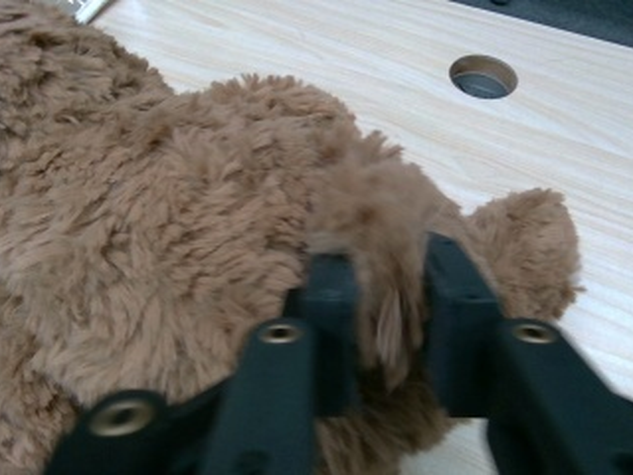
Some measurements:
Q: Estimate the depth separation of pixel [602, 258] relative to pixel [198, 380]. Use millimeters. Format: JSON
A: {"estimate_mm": 129}
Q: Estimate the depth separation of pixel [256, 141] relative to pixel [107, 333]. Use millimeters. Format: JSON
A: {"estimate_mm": 27}
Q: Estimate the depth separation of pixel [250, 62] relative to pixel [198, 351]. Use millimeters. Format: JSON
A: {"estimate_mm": 226}
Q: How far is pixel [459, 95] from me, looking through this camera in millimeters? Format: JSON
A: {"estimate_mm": 298}
